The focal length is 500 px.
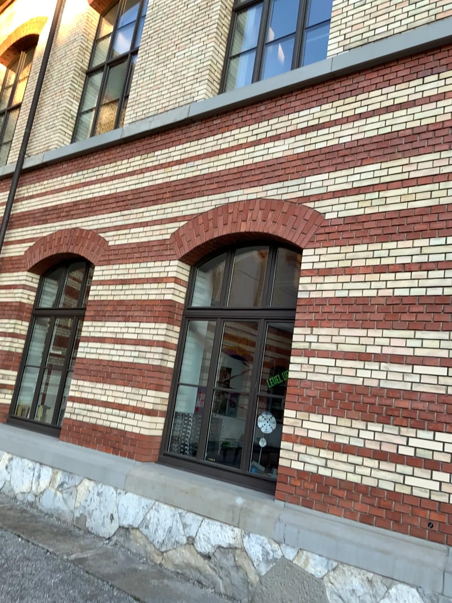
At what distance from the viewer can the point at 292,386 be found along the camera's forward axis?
4.60 metres

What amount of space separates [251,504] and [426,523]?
1487mm

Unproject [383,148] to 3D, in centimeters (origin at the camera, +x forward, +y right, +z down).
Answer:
(465, 147, -136)

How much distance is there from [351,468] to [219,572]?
153 centimetres

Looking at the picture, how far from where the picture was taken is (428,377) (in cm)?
387

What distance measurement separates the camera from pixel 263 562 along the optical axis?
165 inches

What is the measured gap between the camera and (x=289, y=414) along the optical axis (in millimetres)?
4516

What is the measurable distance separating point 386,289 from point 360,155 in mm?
1394

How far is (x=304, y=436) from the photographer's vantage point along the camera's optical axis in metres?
4.41

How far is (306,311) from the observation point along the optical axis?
470cm

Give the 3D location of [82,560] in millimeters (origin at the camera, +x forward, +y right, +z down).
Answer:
(4562, -1302, 2420)

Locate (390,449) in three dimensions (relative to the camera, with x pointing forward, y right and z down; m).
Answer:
(3.93, 1.30, 1.21)

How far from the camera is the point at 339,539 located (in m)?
3.91

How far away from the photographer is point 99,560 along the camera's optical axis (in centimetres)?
459

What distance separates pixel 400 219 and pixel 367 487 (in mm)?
2246

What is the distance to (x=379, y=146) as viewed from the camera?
4.70 metres

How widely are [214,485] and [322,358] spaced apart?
1626 mm
